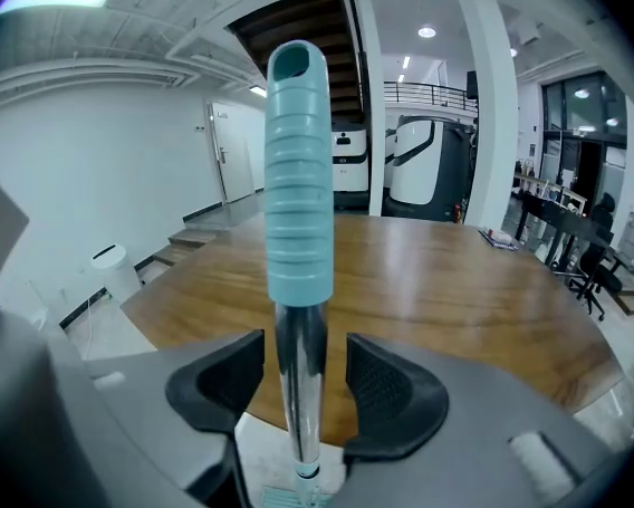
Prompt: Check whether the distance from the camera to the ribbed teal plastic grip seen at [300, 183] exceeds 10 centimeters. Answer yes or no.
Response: No.

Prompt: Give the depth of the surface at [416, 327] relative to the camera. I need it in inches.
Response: Roughly 7.7 inches.

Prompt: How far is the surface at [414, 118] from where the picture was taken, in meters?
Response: Roughly 1.107 meters.

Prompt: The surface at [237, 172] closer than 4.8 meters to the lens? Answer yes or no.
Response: Yes.

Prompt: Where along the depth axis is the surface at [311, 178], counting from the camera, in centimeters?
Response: Roughly 6.1 centimeters.

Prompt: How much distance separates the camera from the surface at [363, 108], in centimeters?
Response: Roughly 219.9 centimeters.

